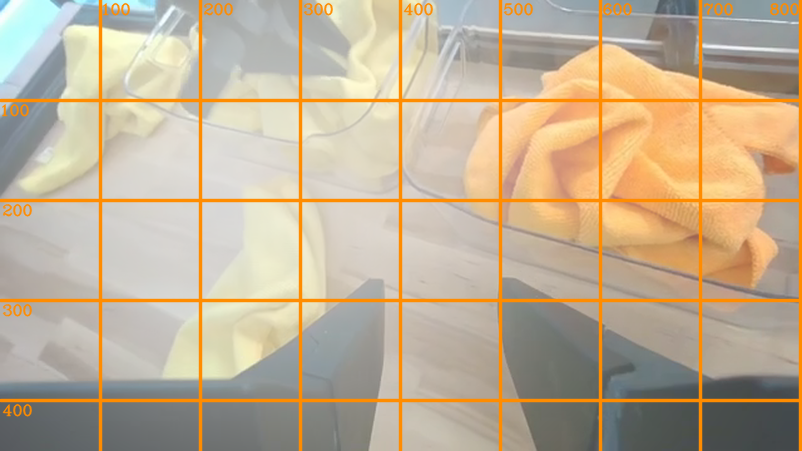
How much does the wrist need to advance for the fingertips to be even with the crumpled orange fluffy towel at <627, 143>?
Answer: Approx. 0.127m
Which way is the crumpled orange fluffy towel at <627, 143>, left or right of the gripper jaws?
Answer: Right
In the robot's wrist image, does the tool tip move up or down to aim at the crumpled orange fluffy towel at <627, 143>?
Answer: Up
